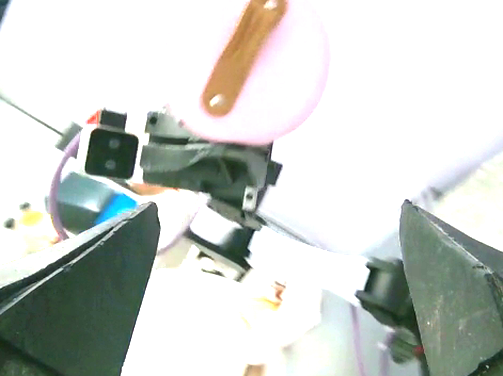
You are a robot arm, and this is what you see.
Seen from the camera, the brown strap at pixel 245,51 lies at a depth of 0.238 m.
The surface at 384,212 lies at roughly 0.912 m from the camera.
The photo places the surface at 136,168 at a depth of 0.372 m.
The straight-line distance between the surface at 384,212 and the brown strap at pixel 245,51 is 0.750 m.
